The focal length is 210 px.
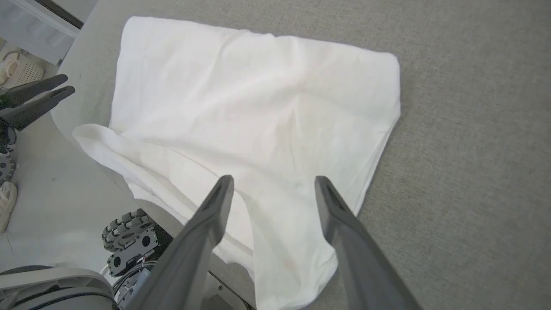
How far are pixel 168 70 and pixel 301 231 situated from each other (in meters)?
0.236

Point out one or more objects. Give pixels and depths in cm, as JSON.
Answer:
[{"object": "garment", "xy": [258, 99], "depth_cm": 20.0}]

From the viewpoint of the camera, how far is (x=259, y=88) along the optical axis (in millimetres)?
199

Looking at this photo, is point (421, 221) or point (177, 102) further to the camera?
point (177, 102)

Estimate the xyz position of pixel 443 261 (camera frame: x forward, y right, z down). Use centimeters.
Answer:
(13.7, 11.4, 7.2)

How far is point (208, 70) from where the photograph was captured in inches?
8.93

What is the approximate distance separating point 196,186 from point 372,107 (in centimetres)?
17.1

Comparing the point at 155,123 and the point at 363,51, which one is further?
the point at 155,123

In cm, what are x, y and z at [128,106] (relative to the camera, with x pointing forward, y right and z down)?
(27.5, -19.0, -6.2)

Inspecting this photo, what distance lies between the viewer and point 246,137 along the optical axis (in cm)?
20.1

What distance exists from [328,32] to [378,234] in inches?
7.54

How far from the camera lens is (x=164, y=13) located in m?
0.324

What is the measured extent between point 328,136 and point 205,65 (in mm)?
153

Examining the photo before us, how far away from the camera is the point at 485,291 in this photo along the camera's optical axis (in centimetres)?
12.5

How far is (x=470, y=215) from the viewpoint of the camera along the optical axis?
138mm

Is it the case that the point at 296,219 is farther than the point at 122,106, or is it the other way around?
the point at 122,106

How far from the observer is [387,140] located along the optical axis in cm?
16.6

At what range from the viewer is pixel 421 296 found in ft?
0.452
